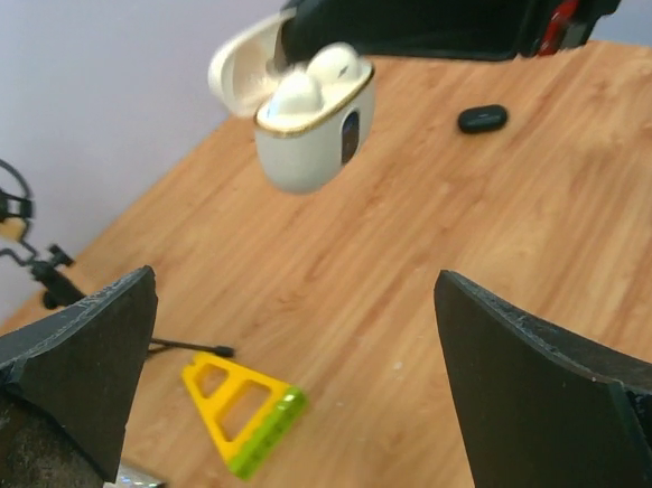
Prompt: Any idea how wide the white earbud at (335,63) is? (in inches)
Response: Best guess: 0.7 in.

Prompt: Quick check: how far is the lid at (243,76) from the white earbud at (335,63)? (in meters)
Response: Looks like 0.029 m.

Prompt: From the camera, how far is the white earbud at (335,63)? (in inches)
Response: 5.9 in.

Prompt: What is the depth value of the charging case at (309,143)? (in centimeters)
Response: I'd say 14.1 cm.

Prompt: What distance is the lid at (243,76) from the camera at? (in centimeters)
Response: Roughly 14.5 cm.

